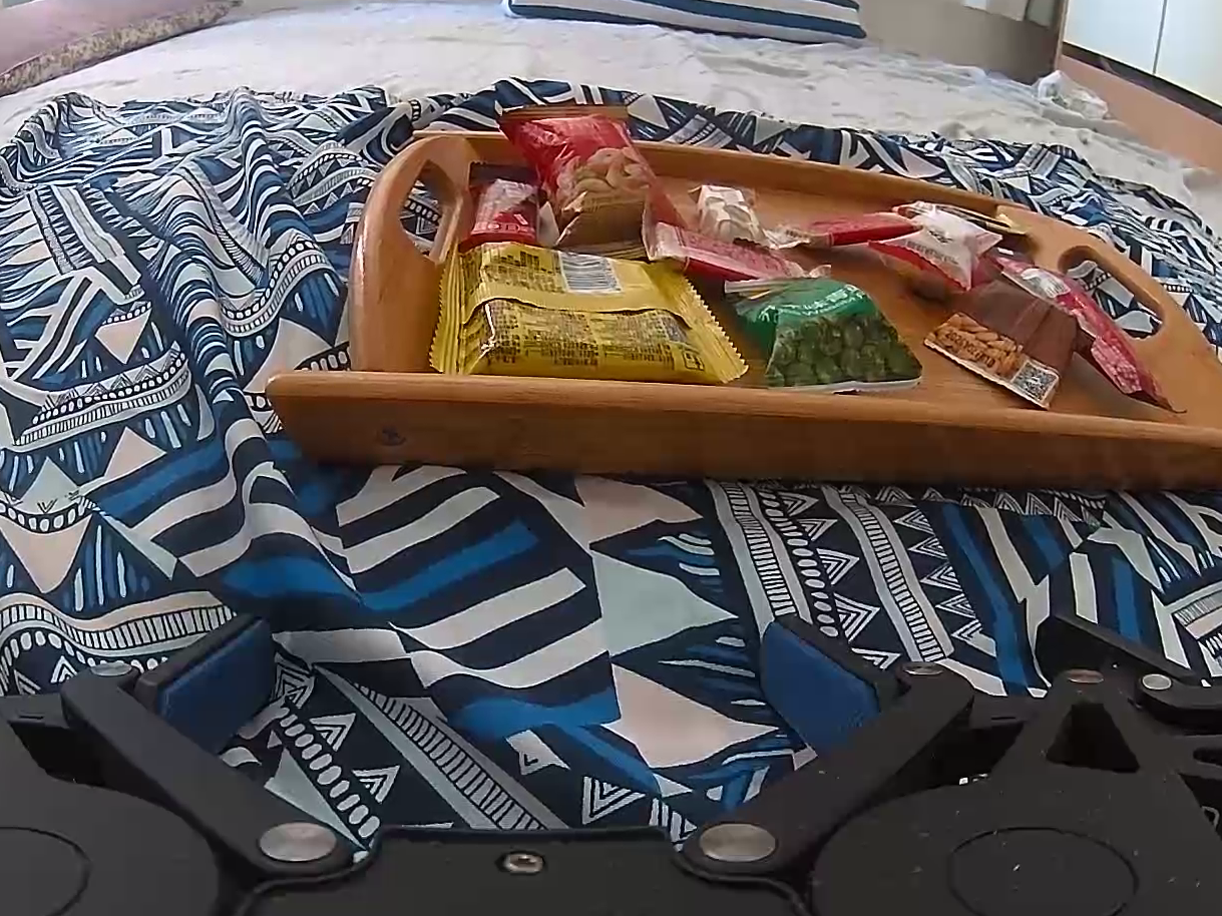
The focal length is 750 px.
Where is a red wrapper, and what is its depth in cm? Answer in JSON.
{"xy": [506, 194], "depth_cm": 29.6}
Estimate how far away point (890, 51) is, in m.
1.139
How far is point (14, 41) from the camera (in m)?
0.930
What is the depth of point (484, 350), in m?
0.202
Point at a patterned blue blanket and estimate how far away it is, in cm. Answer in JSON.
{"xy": [5, 448], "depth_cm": 18.3}
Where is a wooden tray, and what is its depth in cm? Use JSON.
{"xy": [378, 412], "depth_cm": 18.2}
